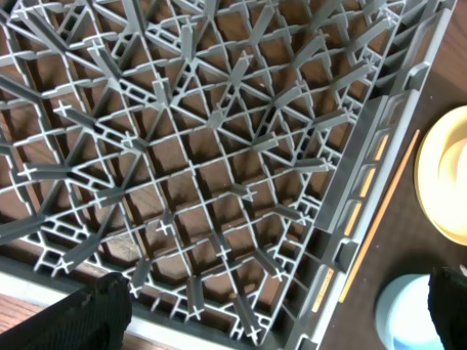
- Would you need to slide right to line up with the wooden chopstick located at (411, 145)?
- yep
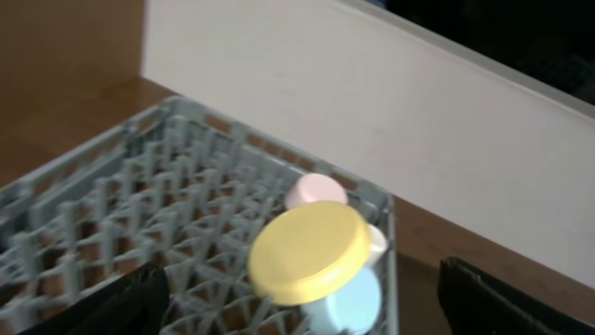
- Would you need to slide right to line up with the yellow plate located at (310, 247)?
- yep
